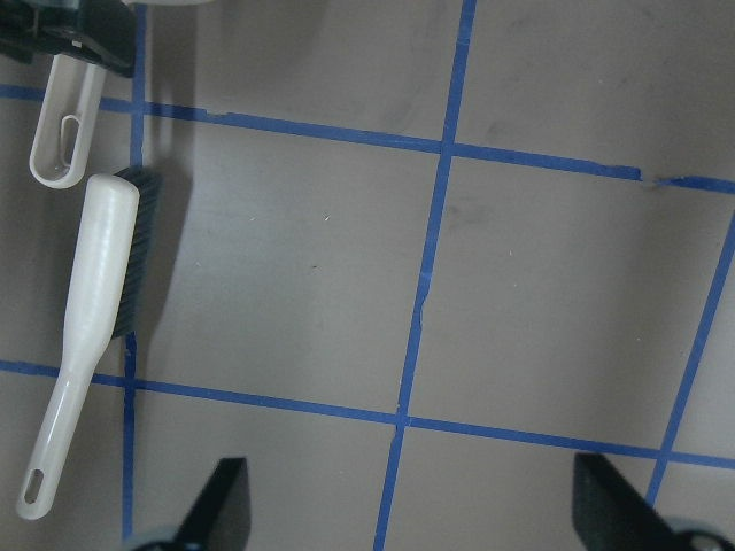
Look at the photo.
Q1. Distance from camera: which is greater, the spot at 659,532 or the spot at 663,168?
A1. the spot at 663,168

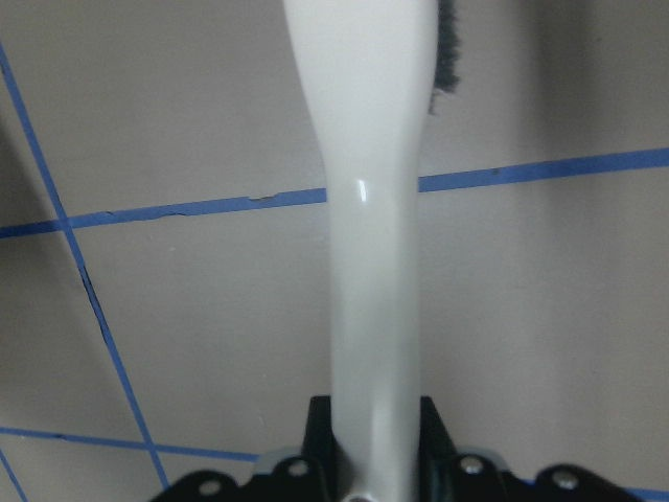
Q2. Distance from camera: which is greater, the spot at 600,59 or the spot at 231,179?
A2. the spot at 231,179

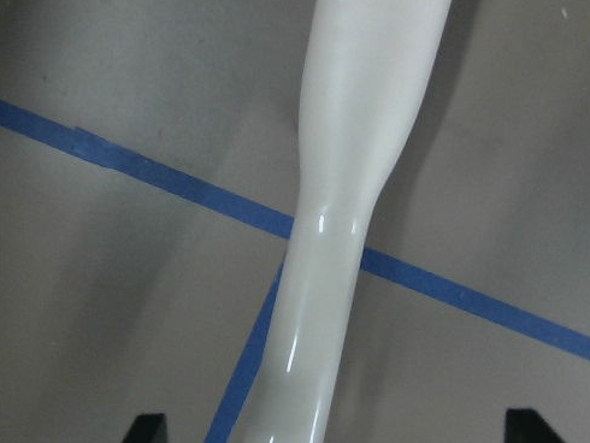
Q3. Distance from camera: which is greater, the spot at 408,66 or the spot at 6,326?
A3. the spot at 6,326

